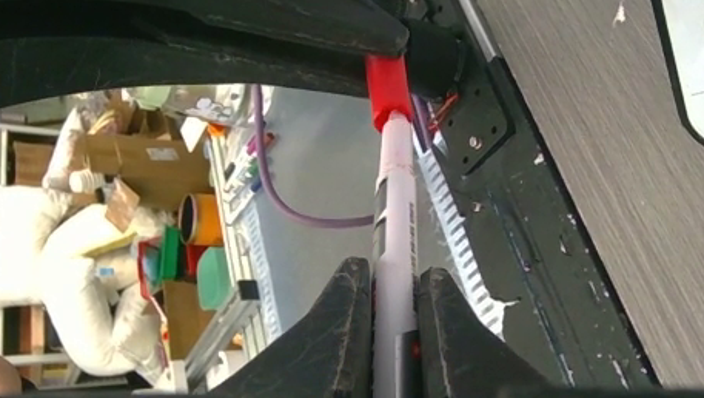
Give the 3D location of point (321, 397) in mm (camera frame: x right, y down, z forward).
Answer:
(-3, 22, 76)

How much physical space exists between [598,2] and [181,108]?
0.60m

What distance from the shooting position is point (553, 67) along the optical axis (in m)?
0.49

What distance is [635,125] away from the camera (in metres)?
0.42

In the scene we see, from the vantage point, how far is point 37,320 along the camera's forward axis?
3.85m

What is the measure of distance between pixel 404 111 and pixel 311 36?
0.03m

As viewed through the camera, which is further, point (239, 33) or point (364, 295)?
point (239, 33)

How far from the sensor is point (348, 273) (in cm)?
13.4

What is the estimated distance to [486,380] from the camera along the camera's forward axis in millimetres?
82

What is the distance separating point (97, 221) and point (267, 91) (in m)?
2.77

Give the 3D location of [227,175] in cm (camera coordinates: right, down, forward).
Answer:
(-18.9, -3.7, 104.9)

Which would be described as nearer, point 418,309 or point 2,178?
point 418,309

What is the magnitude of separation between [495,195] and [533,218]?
1.81 inches

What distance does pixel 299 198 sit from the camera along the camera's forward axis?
84.1 cm

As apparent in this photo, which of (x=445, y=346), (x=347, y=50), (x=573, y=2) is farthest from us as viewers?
(x=573, y=2)

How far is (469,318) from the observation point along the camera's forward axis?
106 millimetres

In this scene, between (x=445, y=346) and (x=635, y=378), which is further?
(x=635, y=378)

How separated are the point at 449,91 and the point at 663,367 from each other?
284 mm

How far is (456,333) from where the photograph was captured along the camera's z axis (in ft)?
0.33

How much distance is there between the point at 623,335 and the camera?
1.381 ft

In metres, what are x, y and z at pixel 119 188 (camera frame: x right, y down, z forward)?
(-1.119, -0.049, 3.344)

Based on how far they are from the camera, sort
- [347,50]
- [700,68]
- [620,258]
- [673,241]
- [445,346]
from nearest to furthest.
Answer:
[445,346] → [347,50] → [700,68] → [673,241] → [620,258]

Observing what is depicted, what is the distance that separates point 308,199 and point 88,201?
3020mm
